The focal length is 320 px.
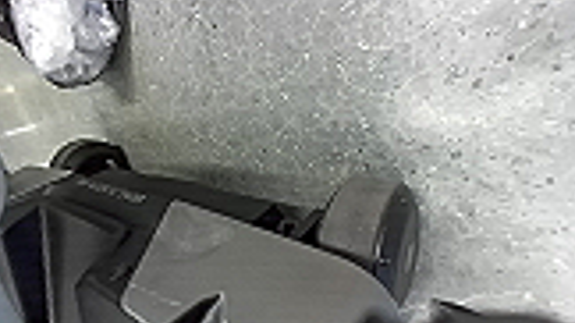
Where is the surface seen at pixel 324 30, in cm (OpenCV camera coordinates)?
(4.0, -14.2, 34.8)

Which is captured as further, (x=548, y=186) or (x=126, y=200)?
(x=126, y=200)

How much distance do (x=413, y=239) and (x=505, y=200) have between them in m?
0.09

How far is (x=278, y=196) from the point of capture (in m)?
0.47

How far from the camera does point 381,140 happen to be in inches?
13.93

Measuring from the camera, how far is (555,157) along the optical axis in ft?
0.90

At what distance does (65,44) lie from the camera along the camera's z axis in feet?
1.51

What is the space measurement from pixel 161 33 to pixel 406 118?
38.0cm

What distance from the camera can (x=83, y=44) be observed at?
47.3 centimetres

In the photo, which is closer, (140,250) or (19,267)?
(140,250)

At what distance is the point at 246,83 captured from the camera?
429mm

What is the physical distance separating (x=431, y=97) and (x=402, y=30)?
0.07 metres

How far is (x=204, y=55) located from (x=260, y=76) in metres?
0.10

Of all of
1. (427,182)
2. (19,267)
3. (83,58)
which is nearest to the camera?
(427,182)

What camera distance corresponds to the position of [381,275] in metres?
0.26

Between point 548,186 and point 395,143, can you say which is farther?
point 395,143

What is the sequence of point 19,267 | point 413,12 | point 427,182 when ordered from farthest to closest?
point 19,267 > point 427,182 > point 413,12

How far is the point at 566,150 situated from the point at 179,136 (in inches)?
19.75

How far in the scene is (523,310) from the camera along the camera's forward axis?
1.094 ft

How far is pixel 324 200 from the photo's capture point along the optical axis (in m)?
0.42

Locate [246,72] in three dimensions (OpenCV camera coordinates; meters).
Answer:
(-0.054, -0.117, 0.423)

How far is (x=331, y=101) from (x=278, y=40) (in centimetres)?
9.7

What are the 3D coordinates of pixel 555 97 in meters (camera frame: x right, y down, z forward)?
(0.217, -0.052, 0.263)
